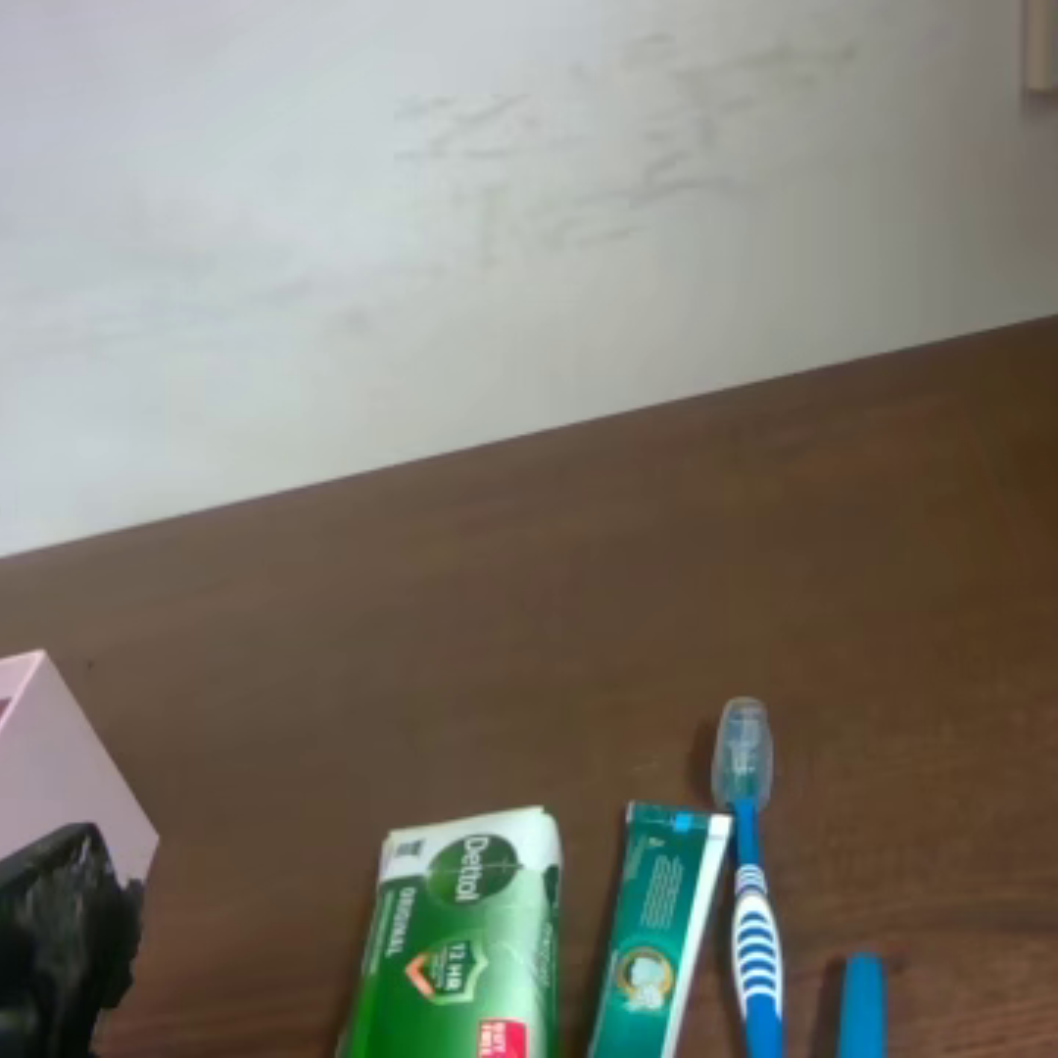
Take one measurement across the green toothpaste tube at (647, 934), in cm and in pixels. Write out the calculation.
Physical span ≈ 2.5 cm
Edges: (611, 928), (701, 943)
Apparent span = √((701 − 611)² + (943 − 928)²) = 91 px
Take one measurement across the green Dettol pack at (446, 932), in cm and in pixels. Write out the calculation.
Physical span ≈ 5.2 cm
Edges: (373, 930), (555, 937)
Apparent span = √((555 − 373)² + (937 − 930)²) = 182 px
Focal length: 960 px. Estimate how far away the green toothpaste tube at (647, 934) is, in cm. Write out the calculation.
Depth = focal length × physical span / apparent span = 960 × 2.5 / 91 = 26.4 cm
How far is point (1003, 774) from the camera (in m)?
0.31
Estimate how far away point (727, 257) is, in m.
0.59
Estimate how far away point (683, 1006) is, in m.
0.24
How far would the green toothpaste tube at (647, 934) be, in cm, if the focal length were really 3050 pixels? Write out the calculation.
Depth = focal length × physical span / apparent span = 3050 × 2.5 / 91 = 83.8 cm
